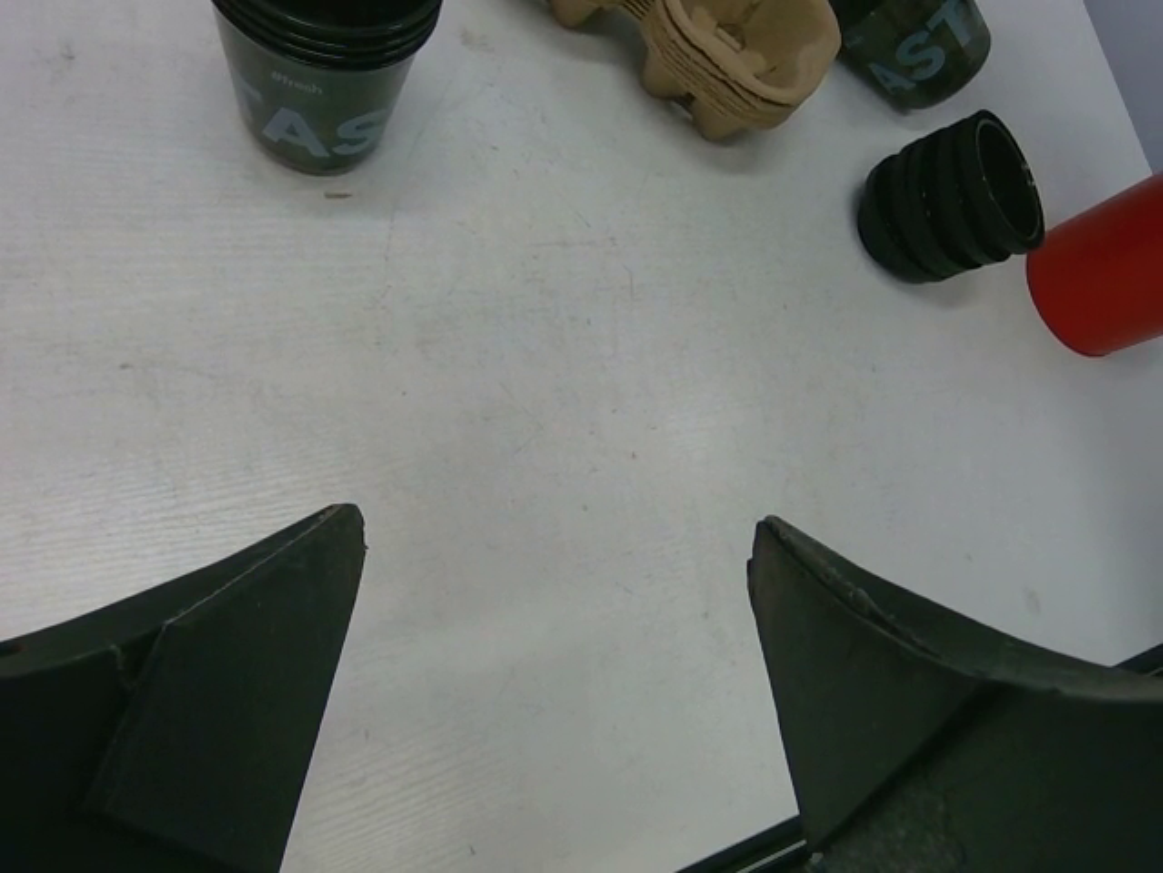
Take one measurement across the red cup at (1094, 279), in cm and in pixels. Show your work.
True size ≈ 10.6 cm
Opposite edges: (1094, 208), (1094, 355)
Apparent size = 355 − 208 = 147 px
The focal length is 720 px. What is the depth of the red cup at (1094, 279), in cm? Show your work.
Depth = focal length × true size ÷ apparent size = 720 × 10.6 ÷ 147 = 51.9 cm
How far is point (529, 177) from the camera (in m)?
0.387
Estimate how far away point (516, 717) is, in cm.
31.6
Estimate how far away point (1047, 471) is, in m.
0.487
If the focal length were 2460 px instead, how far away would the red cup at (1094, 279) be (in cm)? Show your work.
Depth = focal length × true size ÷ apparent size = 2460 × 10.6 ÷ 147 = 177.4 cm
